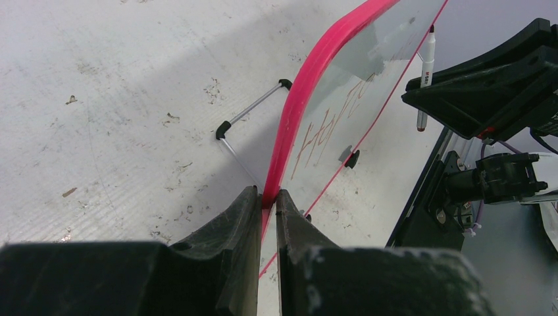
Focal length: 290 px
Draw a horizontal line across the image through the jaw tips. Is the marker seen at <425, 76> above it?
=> Yes.
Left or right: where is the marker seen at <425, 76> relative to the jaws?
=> From what I can see, right.
